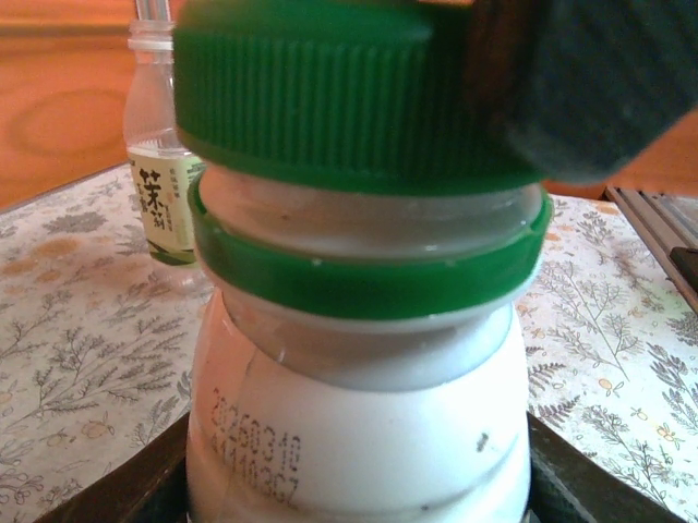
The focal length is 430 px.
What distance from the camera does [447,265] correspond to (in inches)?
2.06

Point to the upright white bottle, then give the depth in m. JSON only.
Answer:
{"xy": [361, 436], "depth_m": 0.055}

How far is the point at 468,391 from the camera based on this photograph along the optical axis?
2.37 inches

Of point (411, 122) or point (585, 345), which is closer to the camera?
point (411, 122)

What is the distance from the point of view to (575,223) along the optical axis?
514mm

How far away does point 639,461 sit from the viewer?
0.758ft

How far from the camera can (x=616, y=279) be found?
0.40 meters

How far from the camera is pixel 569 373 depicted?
0.947ft

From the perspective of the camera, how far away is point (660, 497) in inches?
8.42

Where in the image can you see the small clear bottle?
(158, 165)

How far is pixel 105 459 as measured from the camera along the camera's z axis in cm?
22.0

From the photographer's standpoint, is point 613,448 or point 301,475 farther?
point 613,448

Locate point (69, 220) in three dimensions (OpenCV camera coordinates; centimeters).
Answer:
(-30.9, -4.4, 46.5)

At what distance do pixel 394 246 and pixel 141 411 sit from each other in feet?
0.82

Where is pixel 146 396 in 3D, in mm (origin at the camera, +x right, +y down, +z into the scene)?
(-124, 83, 258)

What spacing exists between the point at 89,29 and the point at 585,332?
721mm

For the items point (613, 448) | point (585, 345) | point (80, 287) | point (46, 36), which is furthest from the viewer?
point (46, 36)

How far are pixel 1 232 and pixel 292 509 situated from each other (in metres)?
0.52

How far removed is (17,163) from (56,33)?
17.9 centimetres
